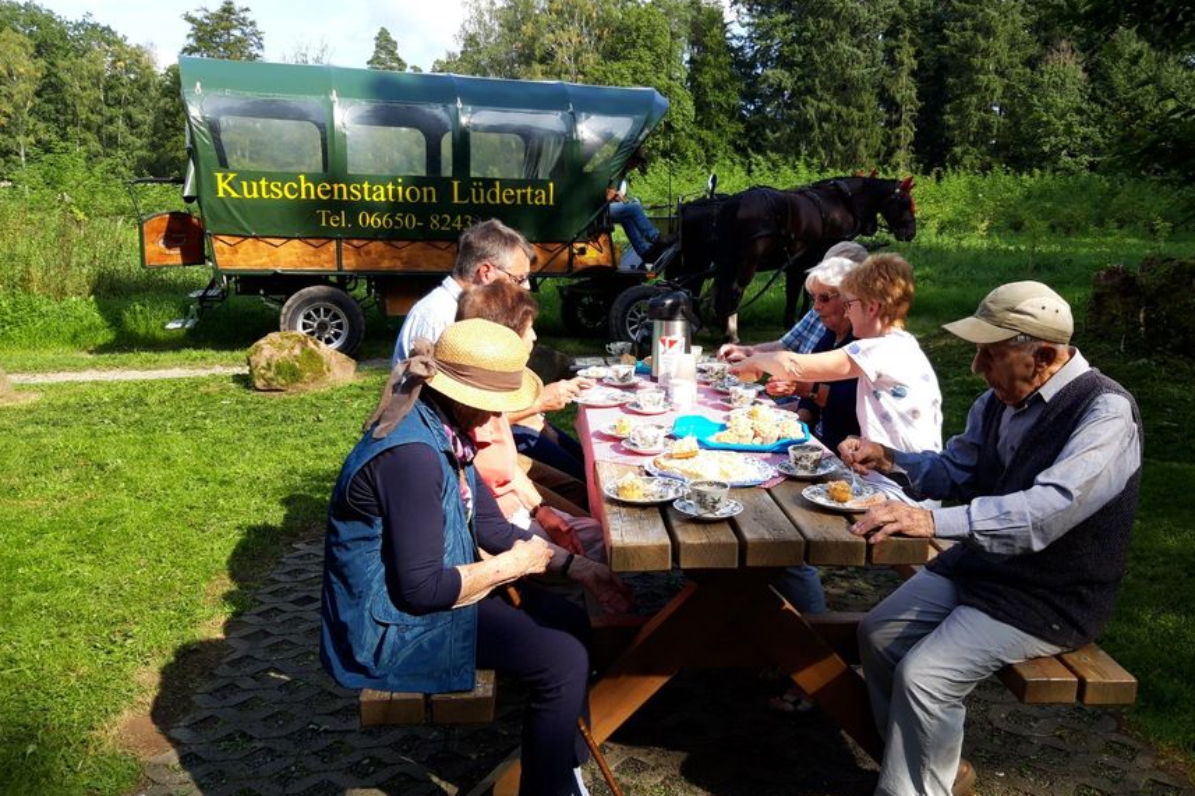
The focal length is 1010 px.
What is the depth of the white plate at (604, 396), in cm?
428.1
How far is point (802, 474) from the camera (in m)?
3.174
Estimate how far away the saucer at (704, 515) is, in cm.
276.5
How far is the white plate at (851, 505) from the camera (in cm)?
285.7
